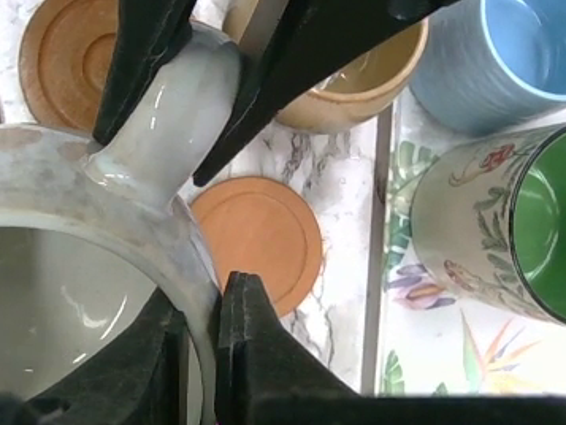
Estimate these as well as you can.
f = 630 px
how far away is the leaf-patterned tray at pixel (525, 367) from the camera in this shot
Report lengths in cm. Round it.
The depth is 42 centimeters.
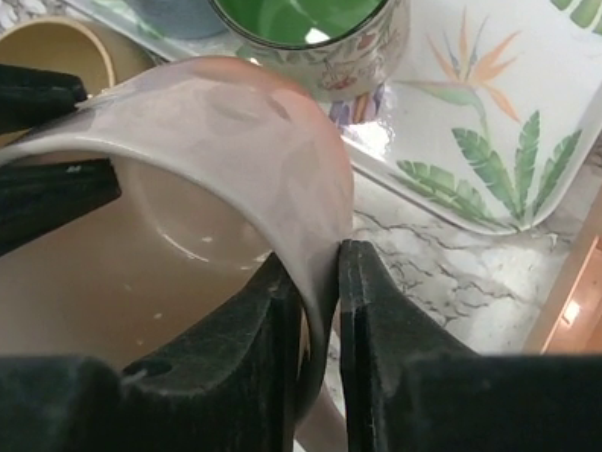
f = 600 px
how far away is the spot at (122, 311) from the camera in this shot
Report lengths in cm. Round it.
The depth is 18 centimeters.
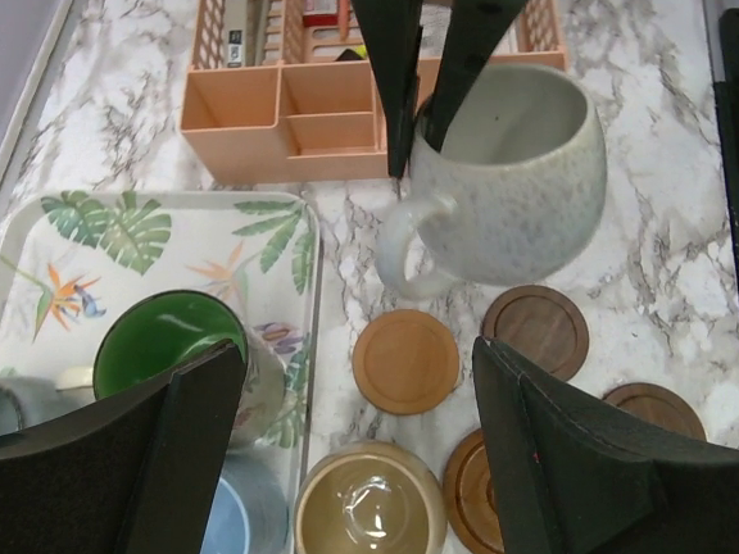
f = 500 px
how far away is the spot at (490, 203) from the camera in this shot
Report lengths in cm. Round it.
The depth is 21 centimeters.
